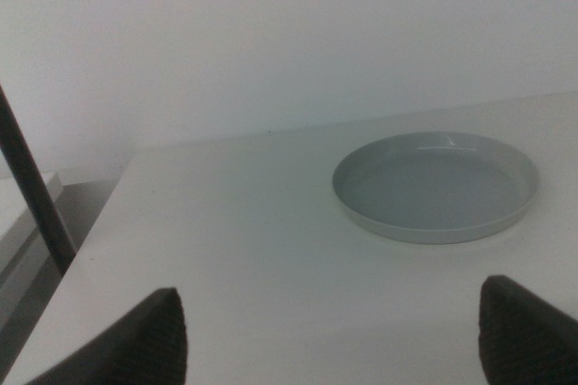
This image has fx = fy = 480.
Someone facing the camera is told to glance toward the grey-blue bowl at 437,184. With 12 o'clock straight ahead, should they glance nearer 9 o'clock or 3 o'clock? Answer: 9 o'clock.
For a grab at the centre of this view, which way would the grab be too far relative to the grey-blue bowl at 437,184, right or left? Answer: Left.
